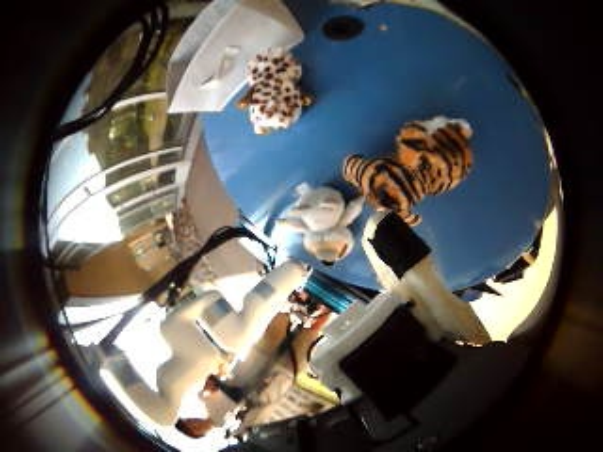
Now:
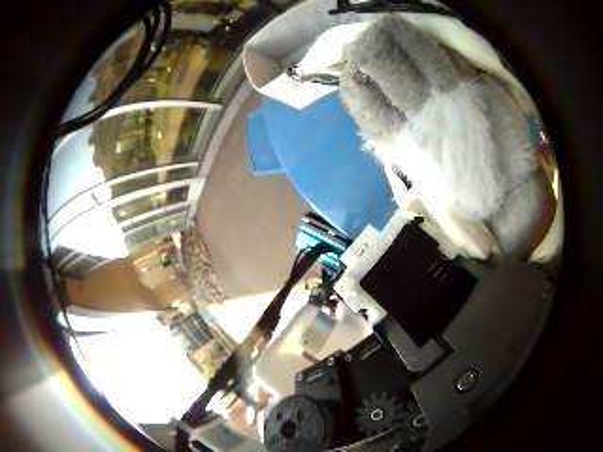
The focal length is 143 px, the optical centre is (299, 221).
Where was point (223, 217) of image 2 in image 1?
[208, 199]
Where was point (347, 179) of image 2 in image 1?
[254, 180]
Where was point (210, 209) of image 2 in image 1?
[196, 192]
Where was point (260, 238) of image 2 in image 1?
hidden
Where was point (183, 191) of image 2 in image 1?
[172, 174]
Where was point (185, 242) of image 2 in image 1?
[177, 222]
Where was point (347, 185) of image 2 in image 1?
[255, 186]
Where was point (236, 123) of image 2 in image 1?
hidden
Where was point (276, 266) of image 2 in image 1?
hidden
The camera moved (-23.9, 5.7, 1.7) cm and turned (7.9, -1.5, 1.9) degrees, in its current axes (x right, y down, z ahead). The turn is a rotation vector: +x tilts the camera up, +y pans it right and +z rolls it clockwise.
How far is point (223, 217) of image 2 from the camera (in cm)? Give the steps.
Match in image 1: (208, 199)
Lens distortion: too large to triangulate
Depth ≈ 240.0 cm
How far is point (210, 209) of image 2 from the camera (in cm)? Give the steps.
Match in image 1: (196, 192)
Lens distortion: too large to triangulate
Depth ≈ 267.3 cm
